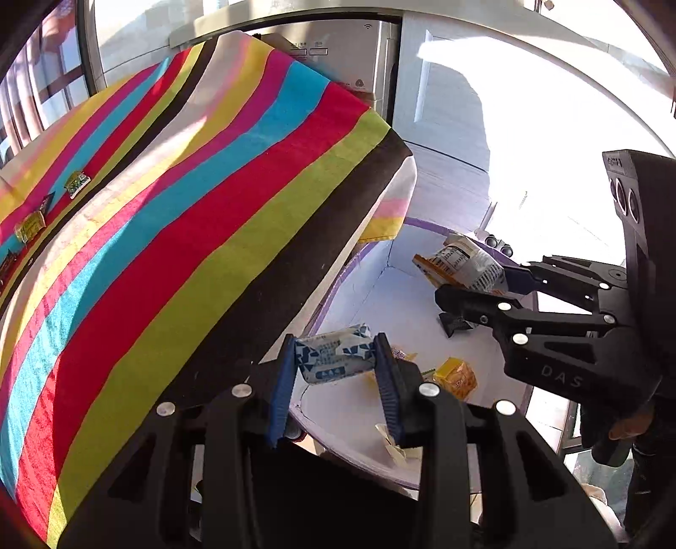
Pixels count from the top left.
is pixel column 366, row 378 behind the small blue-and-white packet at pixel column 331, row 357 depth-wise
yes
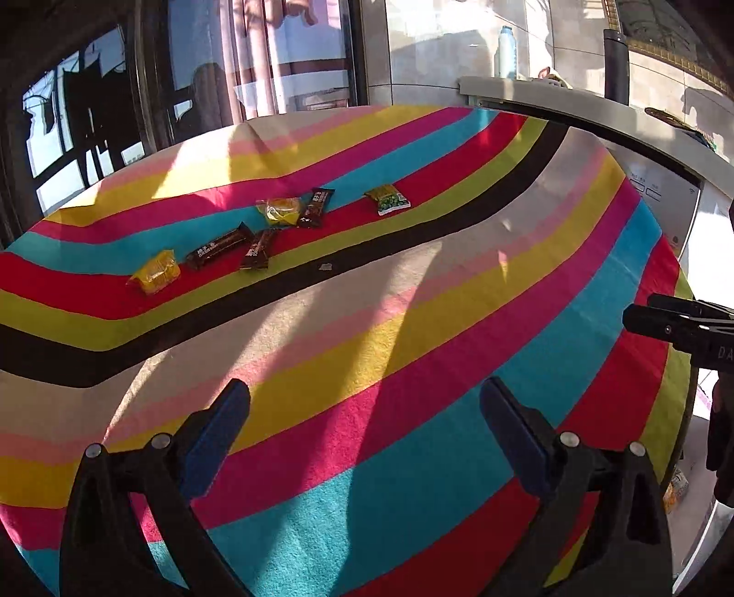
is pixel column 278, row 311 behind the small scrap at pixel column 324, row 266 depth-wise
no
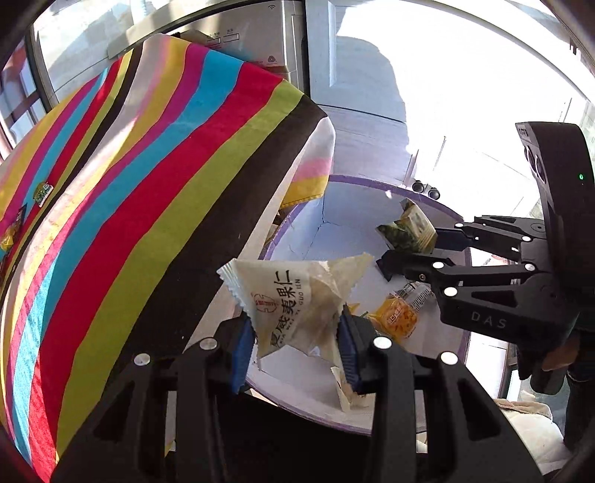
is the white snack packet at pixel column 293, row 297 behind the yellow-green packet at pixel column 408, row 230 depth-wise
no
